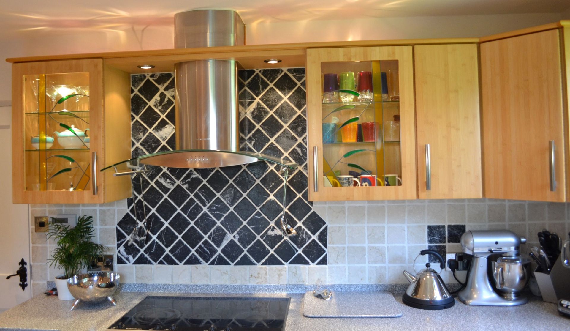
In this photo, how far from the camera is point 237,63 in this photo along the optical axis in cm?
226

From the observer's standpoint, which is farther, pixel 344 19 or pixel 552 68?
pixel 344 19

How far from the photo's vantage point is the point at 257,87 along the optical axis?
2.43 meters

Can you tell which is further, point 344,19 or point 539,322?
point 344,19

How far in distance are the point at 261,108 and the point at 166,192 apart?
74 centimetres

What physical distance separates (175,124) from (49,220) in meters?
1.06

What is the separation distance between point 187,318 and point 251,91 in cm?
126

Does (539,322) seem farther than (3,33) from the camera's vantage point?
No

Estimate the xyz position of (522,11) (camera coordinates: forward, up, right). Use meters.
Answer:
(2.30, 0.84, 1.29)

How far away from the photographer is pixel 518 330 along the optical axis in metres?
1.79

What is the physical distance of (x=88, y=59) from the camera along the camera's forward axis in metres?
2.23

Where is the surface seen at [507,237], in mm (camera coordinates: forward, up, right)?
(2148, -367, 1127)

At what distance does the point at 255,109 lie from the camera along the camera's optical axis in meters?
2.43

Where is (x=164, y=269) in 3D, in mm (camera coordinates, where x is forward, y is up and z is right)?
(2477, -605, -704)

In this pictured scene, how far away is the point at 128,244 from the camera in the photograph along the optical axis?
2443 millimetres

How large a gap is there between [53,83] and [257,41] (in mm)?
1133

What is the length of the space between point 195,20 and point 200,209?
105 cm

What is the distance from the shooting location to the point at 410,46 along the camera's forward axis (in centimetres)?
209

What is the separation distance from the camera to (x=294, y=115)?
94.9 inches

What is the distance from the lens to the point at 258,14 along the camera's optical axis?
228 cm

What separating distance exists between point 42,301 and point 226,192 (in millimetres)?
1166
